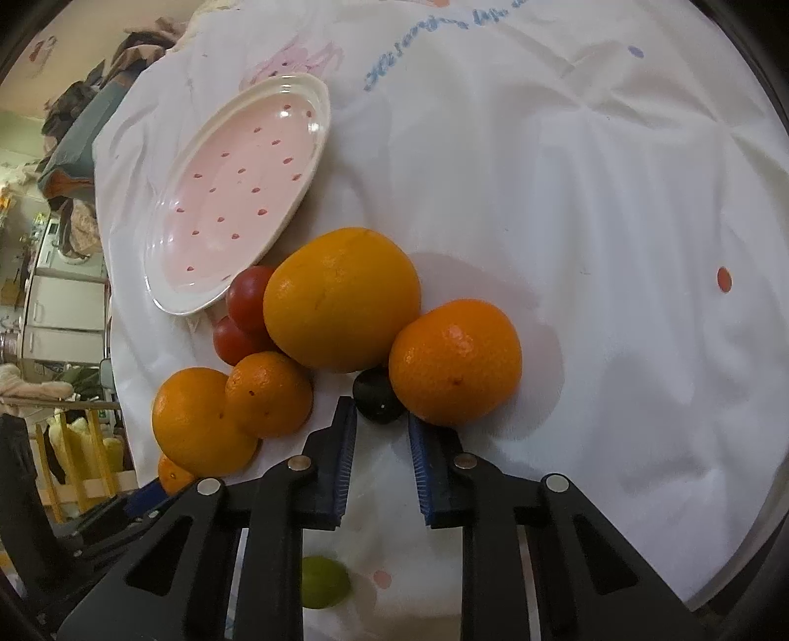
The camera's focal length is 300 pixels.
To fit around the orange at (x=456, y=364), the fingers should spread 41 mm.
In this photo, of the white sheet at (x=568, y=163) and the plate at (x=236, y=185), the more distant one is the plate.
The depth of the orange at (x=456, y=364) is 80 mm.
